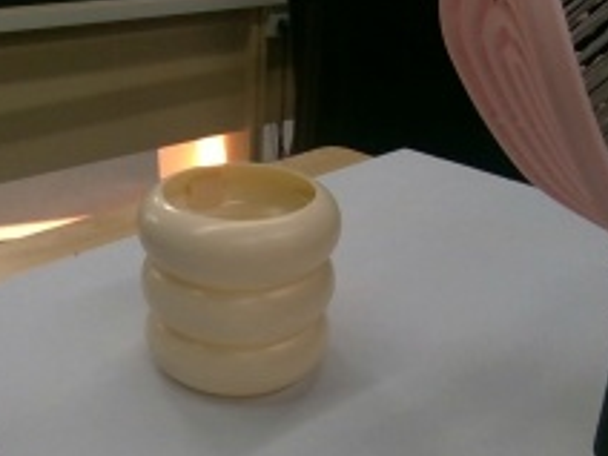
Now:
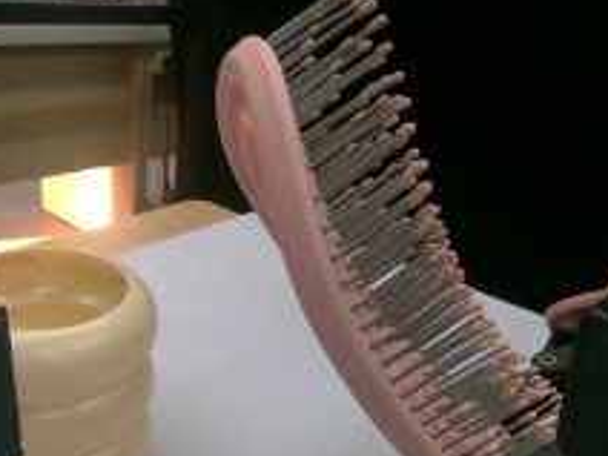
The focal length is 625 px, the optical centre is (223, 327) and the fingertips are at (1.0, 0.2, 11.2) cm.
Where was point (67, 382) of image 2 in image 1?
[260, 270]
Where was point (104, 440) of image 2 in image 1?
[290, 328]
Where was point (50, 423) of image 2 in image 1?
[243, 307]
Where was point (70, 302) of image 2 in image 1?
[255, 212]
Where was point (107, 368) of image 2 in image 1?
[296, 261]
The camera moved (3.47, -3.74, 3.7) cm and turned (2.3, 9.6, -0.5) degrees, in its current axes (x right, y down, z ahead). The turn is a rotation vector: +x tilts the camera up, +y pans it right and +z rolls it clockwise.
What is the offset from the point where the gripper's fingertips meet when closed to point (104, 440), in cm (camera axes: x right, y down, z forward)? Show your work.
In image 1: (290, 328)
Lens distortion: small
With the camera's turn undone = (290, 328) rotated by (-2.3, -9.6, 0.5) degrees = (185, 353)
Shift in y = 353 - 440 = -87 px
Pixels from centre = 353 - 327 = 26 px
Depth = (focal length * move down - pixels from centre * move ahead) / shift = (625 * (-3.74) - 26 * 3.7) / (-87) = (-2337.5 - 96.2) / (-87) = -2433.7 / (-87) = 28.0 cm
Right of the camera = (x - centre x) * depth / focal length = (104 - 223) * 28.0 / 625 = -5.3 cm
Down from the camera = (y - centre y) * depth / focal length = (440 - 327) * 28.0 / 625 = 5.1 cm
Offset = (right, down, depth) - fingertips = (-5.3, 5.1, 28.0) - (1.0, 0.2, 11.2) = (-6.3, 4.9, 16.8) cm
Would closing now pinch that exact spot? no
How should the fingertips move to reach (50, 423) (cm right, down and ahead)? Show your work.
In image 1: (243, 307)
Lens distortion: small
With the camera's turn undone = (243, 307) rotated by (-2.3, -9.6, 0.5) degrees = (138, 332)
Shift in y = 332 - 423 = -91 px
Pixels from centre = 332 - 327 = 5 px
Depth = (focal length * move down - pixels from centre * move ahead) / shift = (625 * (-3.74) - 5 * 3.7) / (-91) = (-2337.5 - 18.5) / (-91) = -2356 / (-91) = 25.9 cm
Right of the camera = (x - centre x) * depth / focal length = (50 - 223) * 25.9 / 625 = -7.2 cm
Down from the camera = (y - centre y) * depth / focal length = (423 - 327) * 25.9 / 625 = 4.0 cm
Offset = (right, down, depth) - fingertips = (-7.2, 4.0, 25.9) - (1.0, 0.2, 11.2) = (-8.2, 3.8, 14.7) cm
Would closing now pinch that exact spot? no
